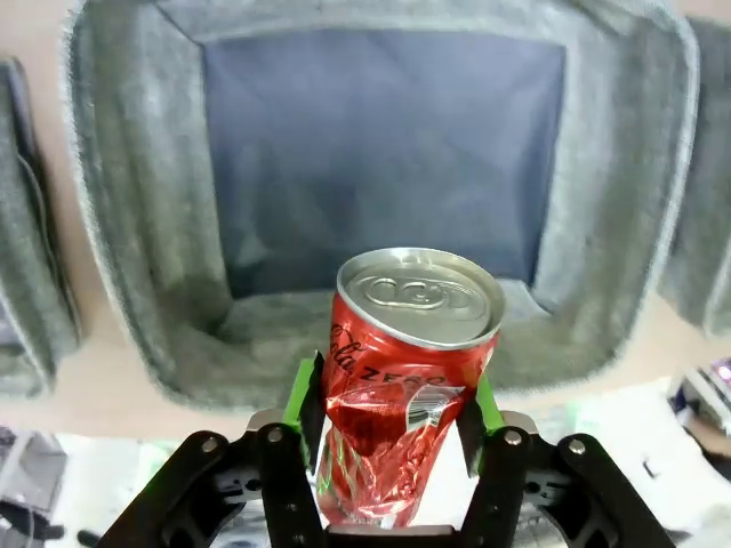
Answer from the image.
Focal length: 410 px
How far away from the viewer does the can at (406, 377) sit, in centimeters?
About 11.2 cm

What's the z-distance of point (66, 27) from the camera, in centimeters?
About 10.5 cm

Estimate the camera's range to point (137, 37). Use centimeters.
About 16.2 cm

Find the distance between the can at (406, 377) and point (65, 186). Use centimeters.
About 24.4 cm

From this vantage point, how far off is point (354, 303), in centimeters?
About 11.3 cm

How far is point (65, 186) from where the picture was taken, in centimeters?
About 21.1 cm

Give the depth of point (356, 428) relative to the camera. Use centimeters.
About 12.4 cm

